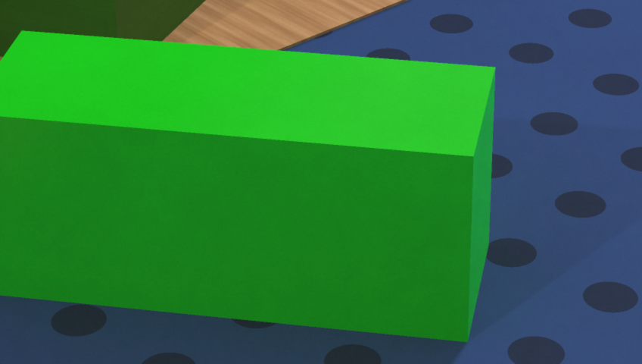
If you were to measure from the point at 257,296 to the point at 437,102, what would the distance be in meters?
0.072

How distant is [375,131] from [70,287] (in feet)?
0.329

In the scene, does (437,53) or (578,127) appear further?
(437,53)

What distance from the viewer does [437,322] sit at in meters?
0.537

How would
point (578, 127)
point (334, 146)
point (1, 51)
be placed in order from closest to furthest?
point (334, 146)
point (578, 127)
point (1, 51)

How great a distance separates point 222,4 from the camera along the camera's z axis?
716mm

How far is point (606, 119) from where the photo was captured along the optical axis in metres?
0.643

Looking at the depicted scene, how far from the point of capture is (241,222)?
532 mm

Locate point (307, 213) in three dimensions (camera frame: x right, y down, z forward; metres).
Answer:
(-0.004, 0.008, 0.527)

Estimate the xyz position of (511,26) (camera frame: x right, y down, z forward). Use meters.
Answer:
(0.067, -0.054, 0.700)

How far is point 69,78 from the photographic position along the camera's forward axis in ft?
1.796

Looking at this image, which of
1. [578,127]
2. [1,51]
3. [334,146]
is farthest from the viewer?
[1,51]

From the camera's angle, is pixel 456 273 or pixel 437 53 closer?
pixel 456 273

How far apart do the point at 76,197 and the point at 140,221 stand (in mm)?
18

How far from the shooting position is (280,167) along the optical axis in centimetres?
52.1

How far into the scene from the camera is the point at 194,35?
69.5 centimetres

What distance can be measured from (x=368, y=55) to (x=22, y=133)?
182 millimetres

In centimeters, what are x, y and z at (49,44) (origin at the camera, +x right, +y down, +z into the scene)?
(-7.7, -3.9, 56.5)

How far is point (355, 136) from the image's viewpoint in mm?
518

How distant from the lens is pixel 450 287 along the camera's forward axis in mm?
530

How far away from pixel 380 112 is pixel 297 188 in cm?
3.0

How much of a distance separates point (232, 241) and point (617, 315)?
0.108 m

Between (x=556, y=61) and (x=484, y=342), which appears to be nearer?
(x=484, y=342)
